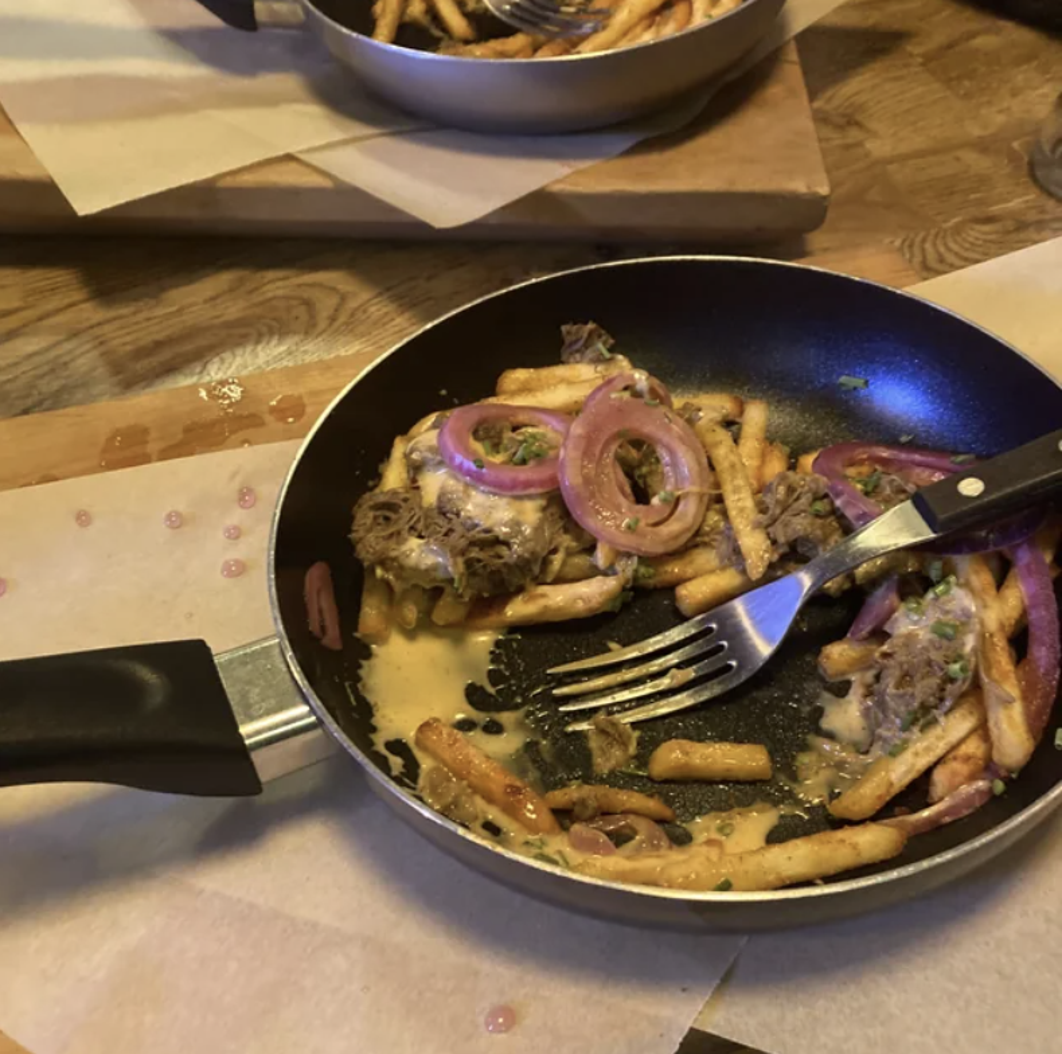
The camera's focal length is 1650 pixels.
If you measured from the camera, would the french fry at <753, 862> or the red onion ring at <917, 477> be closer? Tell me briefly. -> The french fry sits closer.
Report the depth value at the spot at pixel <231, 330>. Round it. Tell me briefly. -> 63 centimetres or so.
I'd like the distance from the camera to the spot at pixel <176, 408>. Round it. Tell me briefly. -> Looks like 58 centimetres.
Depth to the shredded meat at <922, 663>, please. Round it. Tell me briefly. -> Around 46 centimetres.
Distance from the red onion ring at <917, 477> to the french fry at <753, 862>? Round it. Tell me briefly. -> I'd say 15 centimetres.
